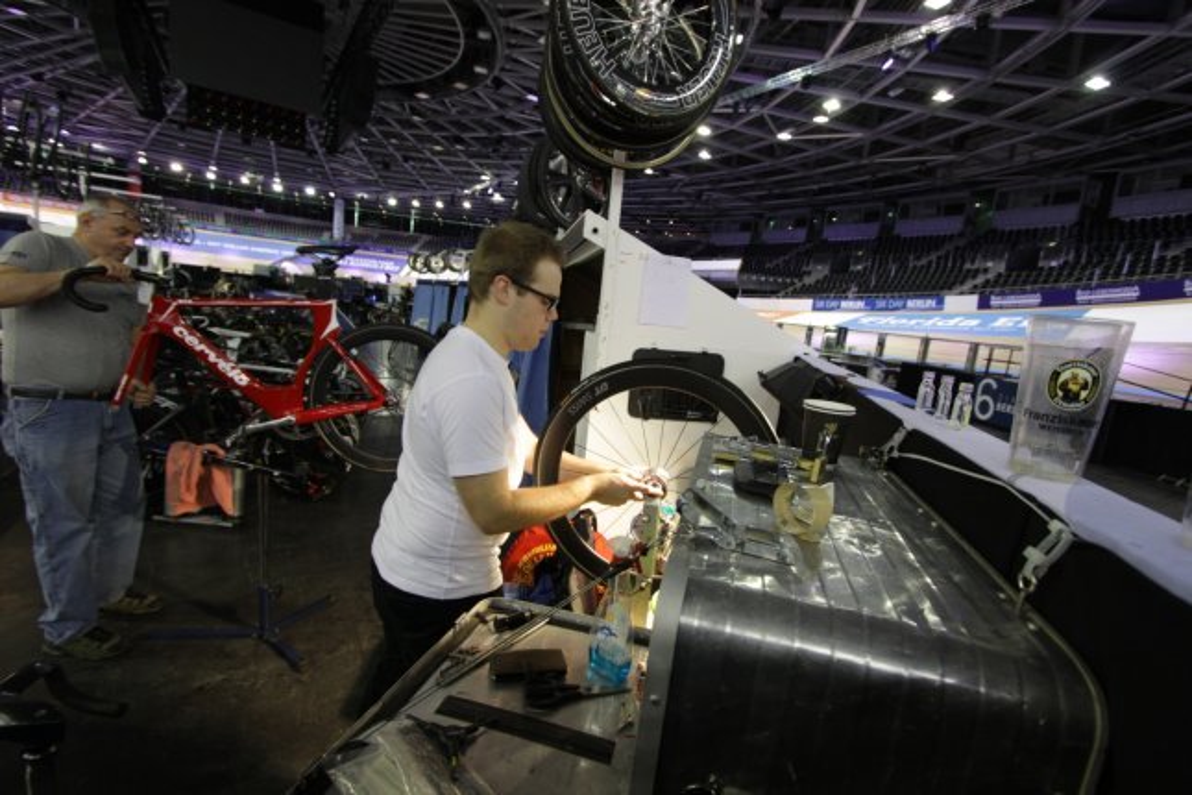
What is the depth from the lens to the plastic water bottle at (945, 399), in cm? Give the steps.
Opposite edges: (948, 375), (941, 419)
Physical size across the view ≈ 12.4 cm
Size in pixels = √((948 − 941)² + (419 − 375)²) = 45 px
Focal length ≈ 520 px
Depth = focal length × physical size ÷ size in pixels = 520 × 12.4 ÷ 45 = 143.3 cm
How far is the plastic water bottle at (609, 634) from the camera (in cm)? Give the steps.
Opposite edges: (617, 577), (604, 691)
Physical size across the view ≈ 24.5 cm
Size in pixels = √((617 − 604)² + (691 − 577)²) = 115 px
Depth = focal length × physical size ÷ size in pixels = 520 × 24.5 ÷ 115 = 110.8 cm
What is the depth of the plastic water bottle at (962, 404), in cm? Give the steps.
Opposite edges: (968, 383), (958, 426)
Physical size across the view ≈ 11.1 cm
Size in pixels = √((968 − 958)² + (426 − 383)²) = 44 px
Depth = focal length × physical size ÷ size in pixels = 520 × 11.1 ÷ 44 = 131.2 cm
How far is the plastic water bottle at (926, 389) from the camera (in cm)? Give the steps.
Opposite edges: (930, 371), (922, 411)
Physical size across the view ≈ 12.6 cm
Size in pixels = √((930 − 922)² + (411 − 371)²) = 41 px
Depth = focal length × physical size ÷ size in pixels = 520 × 12.6 ÷ 41 = 159.8 cm
